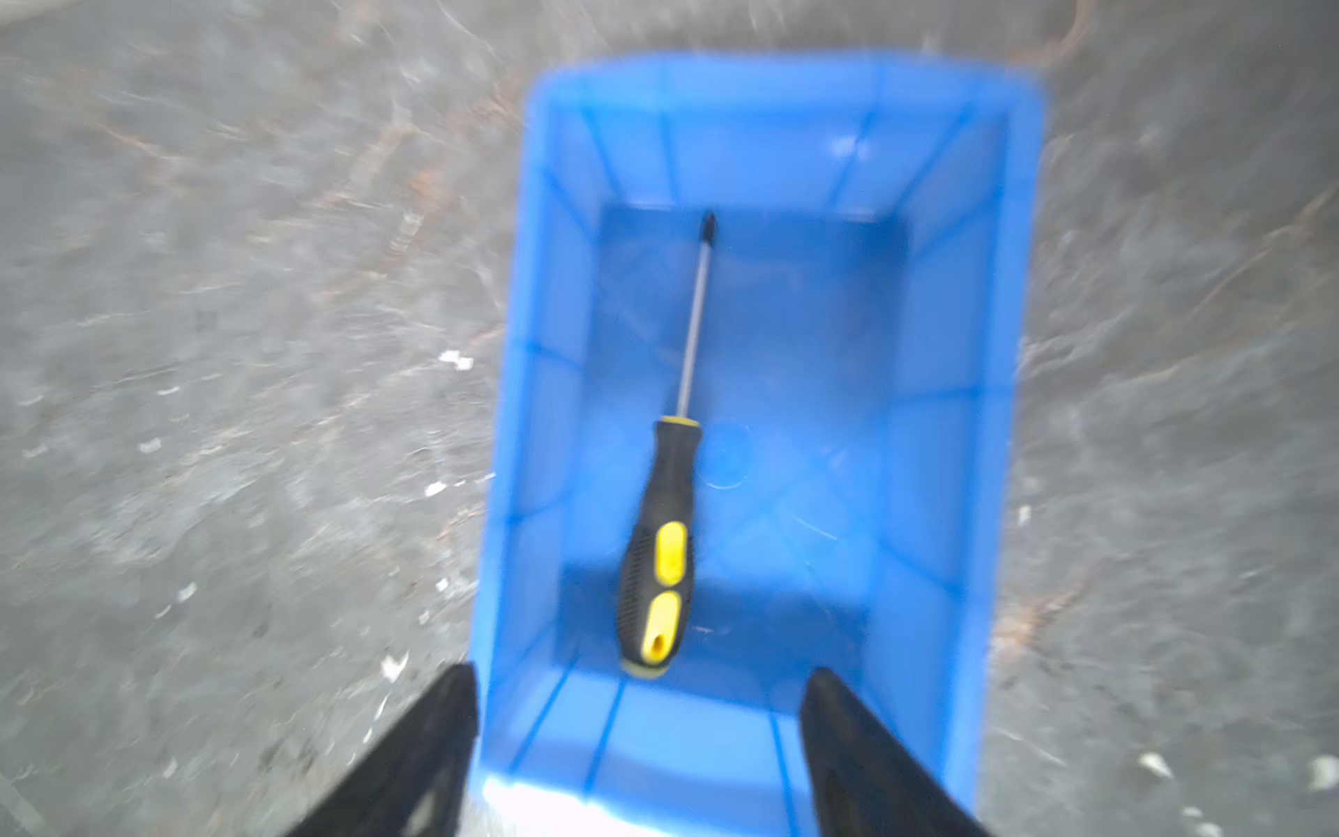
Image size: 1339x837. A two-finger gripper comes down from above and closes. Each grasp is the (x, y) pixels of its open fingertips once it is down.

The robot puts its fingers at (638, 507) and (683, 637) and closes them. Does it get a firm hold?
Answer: No

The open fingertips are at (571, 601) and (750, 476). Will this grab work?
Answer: No

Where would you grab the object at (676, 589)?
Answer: [[607, 552], [718, 573]]

